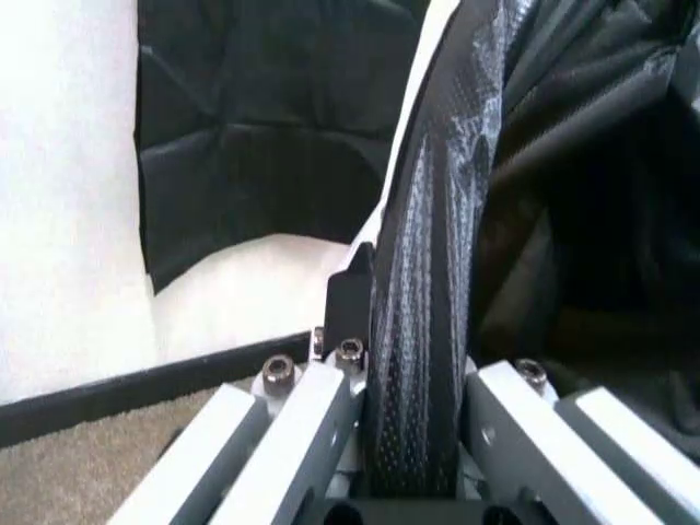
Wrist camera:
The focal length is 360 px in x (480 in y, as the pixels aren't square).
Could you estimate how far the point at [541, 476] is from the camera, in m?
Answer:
It's about 0.064 meters away.
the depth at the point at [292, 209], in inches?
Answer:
17.8 inches from the camera.
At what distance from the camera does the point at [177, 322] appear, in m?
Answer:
Estimated at 0.476 meters.
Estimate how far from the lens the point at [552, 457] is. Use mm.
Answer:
Approximately 62 millimeters.
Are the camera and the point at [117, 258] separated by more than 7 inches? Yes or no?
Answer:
Yes
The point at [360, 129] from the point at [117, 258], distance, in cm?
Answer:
I get 29.9 centimeters.
